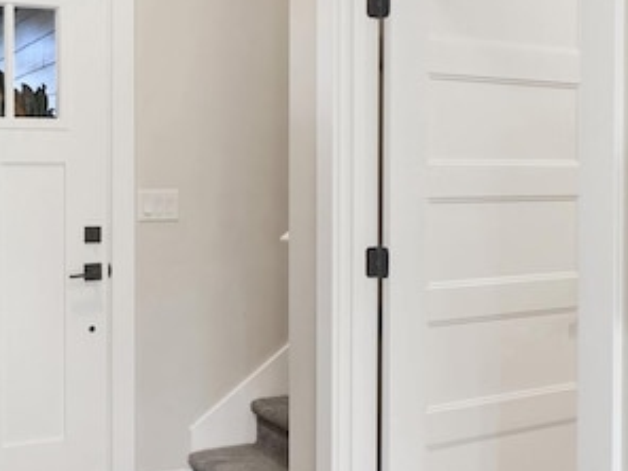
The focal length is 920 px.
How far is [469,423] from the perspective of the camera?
8.72 ft

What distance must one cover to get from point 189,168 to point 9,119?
687 mm

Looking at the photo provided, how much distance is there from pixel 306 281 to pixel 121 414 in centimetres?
115

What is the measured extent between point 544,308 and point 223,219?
4.42ft

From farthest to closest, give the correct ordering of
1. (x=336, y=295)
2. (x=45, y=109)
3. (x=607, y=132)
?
(x=45, y=109) → (x=336, y=295) → (x=607, y=132)

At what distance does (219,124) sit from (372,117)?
1187 mm

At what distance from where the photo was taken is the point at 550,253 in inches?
109

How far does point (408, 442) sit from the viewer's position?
101 inches

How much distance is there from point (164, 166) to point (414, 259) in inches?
51.0

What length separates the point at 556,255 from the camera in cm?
279

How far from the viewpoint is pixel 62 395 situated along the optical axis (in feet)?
11.0

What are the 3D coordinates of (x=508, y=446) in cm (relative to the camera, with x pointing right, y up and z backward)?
(57, -61, -274)

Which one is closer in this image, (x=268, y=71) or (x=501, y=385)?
(x=501, y=385)

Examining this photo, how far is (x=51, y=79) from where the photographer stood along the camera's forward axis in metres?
3.28

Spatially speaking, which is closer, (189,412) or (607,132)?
(607,132)

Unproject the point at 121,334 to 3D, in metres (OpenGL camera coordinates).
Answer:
(-0.71, -0.36, -3.42)

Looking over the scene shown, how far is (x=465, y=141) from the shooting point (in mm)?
2607

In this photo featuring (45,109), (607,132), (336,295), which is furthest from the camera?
(45,109)

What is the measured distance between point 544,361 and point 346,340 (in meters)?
0.67

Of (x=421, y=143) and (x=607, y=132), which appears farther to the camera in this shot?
(x=421, y=143)

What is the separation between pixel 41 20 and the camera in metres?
3.27

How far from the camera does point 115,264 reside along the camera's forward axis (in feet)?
11.1

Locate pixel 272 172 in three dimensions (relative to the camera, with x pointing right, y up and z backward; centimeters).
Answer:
(-17, 25, -368)
